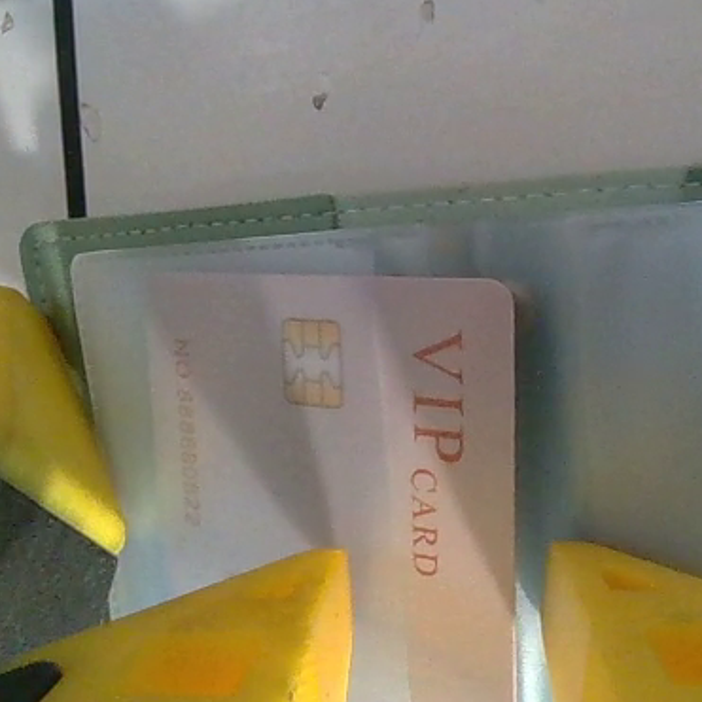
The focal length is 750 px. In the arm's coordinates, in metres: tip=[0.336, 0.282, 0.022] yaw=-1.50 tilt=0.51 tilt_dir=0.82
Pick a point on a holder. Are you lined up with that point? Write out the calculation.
Holder: pixel (489, 201)
Where the gripper would land: (453, 578)
Gap right in the image: about 0.003 m
Gap up in the image: about 0.048 m
Image right, in the arm's axes = (cos(yaw), sin(yaw)) = (cos(-1.50), sin(-1.50)) = (0.071, -0.997)
Image up, in the arm's axes = (-sin(yaw), cos(yaw)) = (0.997, 0.071)
Move = gap right * image right + gap up * image up = 0.003 * (0.071, -0.997) + 0.048 * (0.997, 0.071) = (0.048, 0.000) m
New position = tip + move = (0.336, 0.282) + (0.048, 0.000) = (0.384, 0.282) m
Distance to move = sqrt(0.048^2 + 0.000^2) = 0.048 m
Lined up (within 0.02 m)? 0.048 >= 0.02, so no
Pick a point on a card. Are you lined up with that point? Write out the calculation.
Card: pixel (434, 417)
Where the gripper would land: (453, 578)
Gap right in the image: about -0.003 m
Gap up in the image: about 0.021 m
Image right, in the arm's axes = (cos(yaw), sin(yaw)) = (cos(-1.50), sin(-1.50)) = (0.071, -0.997)
Image up, in the arm's axes = (-sin(yaw), cos(yaw)) = (0.997, 0.071)
Move = gap right * image right + gap up * image up = -0.003 * (0.071, -0.997) + 0.021 * (0.997, 0.071) = (0.021, 0.004) m
New position = tip + move = (0.336, 0.282) + (0.021, 0.004) = (0.357, 0.286) m
Distance to move = sqrt(0.021^2 + 0.004^2) = 0.021 m
Lined up (within 0.02 m)? 0.021 >= 0.02, so no
